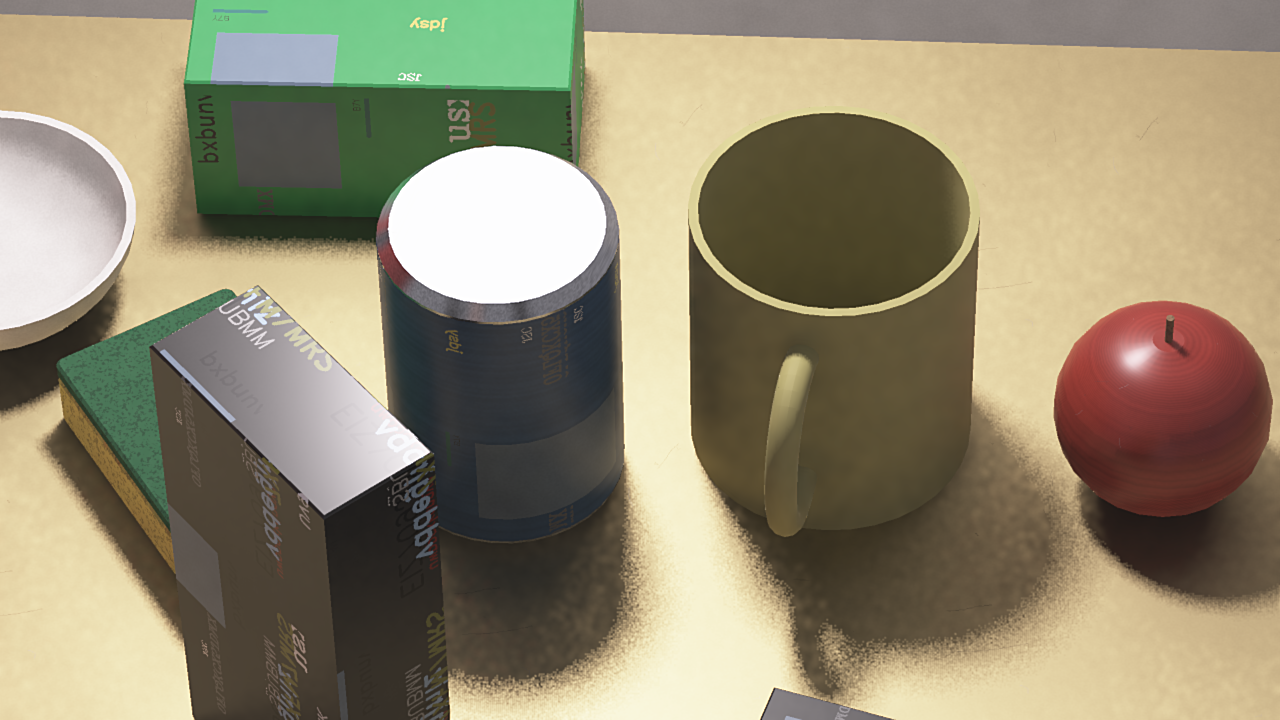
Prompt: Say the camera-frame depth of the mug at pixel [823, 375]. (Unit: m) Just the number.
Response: 1.69

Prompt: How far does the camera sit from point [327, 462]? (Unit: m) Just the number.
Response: 1.54

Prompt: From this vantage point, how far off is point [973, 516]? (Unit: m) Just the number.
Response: 1.75

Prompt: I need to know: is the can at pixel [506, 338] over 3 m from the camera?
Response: no

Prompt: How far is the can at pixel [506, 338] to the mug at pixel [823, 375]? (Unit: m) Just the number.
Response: 0.10

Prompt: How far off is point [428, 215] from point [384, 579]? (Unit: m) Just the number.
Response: 0.16

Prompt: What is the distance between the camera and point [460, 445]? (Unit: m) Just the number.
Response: 1.71

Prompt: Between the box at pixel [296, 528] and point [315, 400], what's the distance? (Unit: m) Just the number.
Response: 0.04

